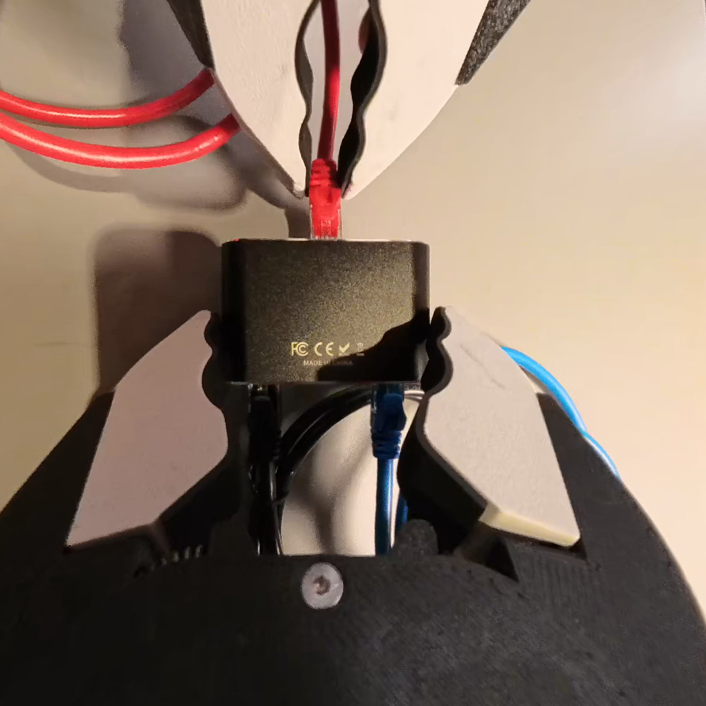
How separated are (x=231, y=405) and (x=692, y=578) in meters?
0.295

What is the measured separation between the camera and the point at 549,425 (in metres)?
0.083

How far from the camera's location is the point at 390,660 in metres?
0.046

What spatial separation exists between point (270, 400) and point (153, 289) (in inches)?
2.63

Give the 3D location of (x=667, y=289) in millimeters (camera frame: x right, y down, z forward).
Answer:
(202, -43, 249)

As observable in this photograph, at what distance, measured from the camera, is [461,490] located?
6.9 cm

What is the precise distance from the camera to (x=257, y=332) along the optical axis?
0.122 m

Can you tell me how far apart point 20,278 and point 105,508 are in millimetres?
113

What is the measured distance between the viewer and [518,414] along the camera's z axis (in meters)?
0.086

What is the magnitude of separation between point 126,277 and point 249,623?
133mm

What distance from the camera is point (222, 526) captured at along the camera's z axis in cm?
6.1

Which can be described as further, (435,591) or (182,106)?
(182,106)

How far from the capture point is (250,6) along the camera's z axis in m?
0.077

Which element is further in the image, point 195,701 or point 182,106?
point 182,106

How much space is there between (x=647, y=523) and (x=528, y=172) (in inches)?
7.97

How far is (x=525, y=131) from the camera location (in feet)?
0.694

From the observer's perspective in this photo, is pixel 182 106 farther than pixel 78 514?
Yes

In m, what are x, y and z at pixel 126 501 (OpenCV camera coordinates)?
(-0.040, 0.026, 0.063)

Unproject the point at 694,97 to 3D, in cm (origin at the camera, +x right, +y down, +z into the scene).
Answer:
(24.3, -18.4, 26.8)

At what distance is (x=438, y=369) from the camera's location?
0.103 m

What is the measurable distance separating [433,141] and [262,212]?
101 millimetres
